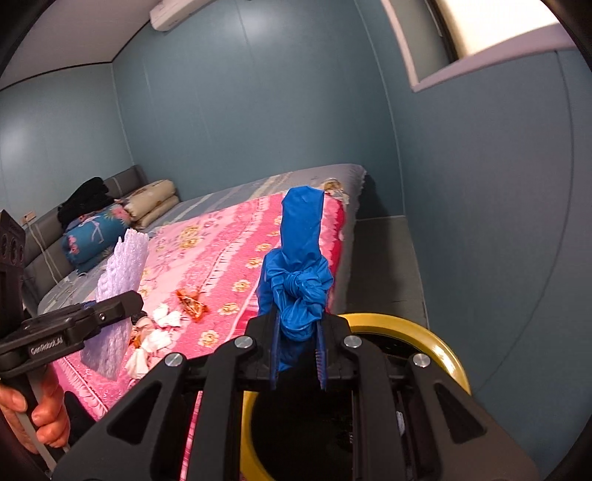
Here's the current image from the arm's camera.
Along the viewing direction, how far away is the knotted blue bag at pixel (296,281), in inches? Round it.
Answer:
4in
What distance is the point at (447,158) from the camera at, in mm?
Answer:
450mm
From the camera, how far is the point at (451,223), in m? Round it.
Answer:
0.50m
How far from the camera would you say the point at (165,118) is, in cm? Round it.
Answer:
174cm
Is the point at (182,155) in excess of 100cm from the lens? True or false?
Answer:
true
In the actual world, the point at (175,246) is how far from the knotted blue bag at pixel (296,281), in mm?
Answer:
1017mm
